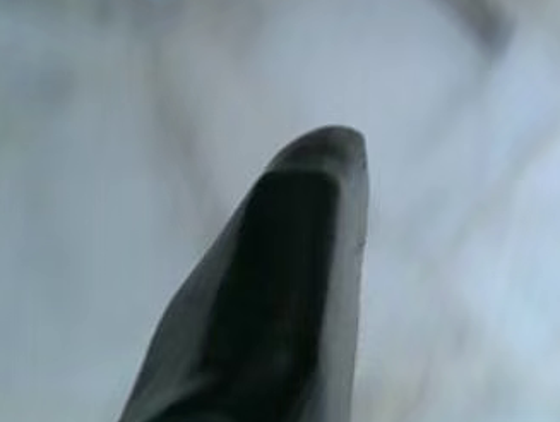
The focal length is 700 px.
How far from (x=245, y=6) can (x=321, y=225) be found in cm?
78.2

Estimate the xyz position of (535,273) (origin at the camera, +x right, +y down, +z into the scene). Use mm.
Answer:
(265, 66, 696)

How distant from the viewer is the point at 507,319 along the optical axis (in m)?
0.691

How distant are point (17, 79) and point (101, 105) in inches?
4.16

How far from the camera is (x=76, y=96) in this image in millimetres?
835

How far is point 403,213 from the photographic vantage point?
736 mm

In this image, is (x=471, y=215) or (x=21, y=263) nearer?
(x=471, y=215)

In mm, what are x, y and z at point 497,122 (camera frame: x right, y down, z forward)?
(243, -98, 743)

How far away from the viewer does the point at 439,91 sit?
763 millimetres

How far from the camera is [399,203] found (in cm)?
73.9

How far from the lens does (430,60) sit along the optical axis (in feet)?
2.530

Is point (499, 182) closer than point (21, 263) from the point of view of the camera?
Yes

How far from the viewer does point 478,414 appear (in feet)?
2.228

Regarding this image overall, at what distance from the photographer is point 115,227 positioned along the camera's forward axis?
0.825 meters

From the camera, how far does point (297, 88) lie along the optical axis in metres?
0.791

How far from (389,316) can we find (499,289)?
0.116 meters

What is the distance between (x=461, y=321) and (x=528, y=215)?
5.26 inches

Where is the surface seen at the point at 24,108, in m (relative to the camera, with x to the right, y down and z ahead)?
(-0.291, -0.120, 0.844)

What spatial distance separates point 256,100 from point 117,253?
23.3 centimetres

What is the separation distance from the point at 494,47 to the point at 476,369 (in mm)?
358
